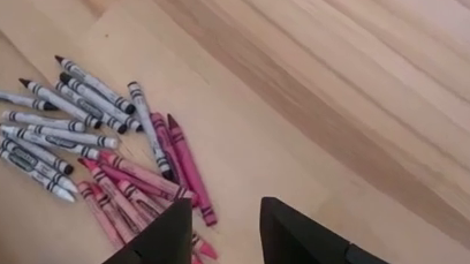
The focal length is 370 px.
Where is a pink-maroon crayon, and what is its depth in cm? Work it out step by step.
Position in the image: (190, 171)
Edges: (168, 116), (213, 225)
Apparent size = √((213 − 168)² + (225 − 116)²) = 118 px
Actual size ≈ 9.2 cm
Distance = focal length × actual size / apparent size = 370 × 9.2 / 118 = 28.8 cm
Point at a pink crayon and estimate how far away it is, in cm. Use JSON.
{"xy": [100, 178], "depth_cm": 29.1}
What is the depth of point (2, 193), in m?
0.325
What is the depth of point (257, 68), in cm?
29.2
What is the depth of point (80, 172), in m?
0.309
